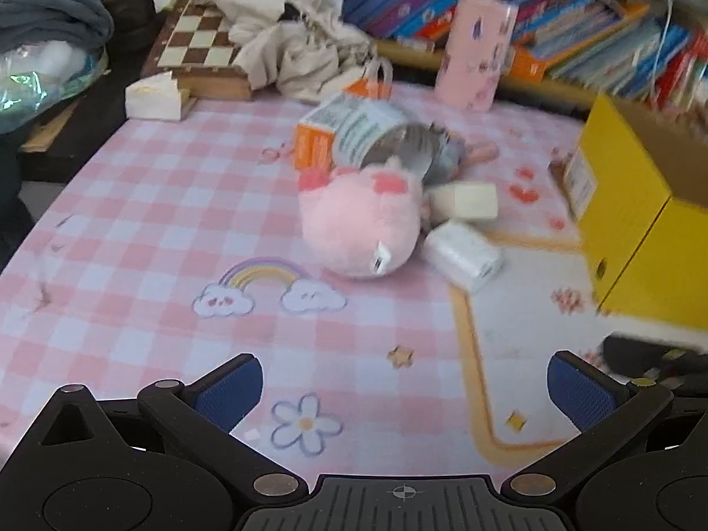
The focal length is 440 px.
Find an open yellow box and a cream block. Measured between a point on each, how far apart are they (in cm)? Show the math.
Open yellow box: pixel (664, 222), depth ≈ 28.5 cm
Cream block: pixel (472, 201), depth ≈ 35.2 cm
Offset in the image plane ≈ 13.8 cm
Depth offset = 35.2 − 28.5 = 6.7 cm
Distance = √(offset in the image plane² + depth offset²) = √(13.8² + 6.7²) = 15.3 cm
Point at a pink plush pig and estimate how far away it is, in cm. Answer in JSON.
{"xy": [361, 222], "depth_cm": 27.8}
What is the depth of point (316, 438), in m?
0.228
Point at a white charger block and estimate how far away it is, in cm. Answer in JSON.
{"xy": [463, 254], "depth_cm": 32.8}
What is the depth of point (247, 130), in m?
0.454
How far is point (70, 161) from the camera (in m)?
0.359
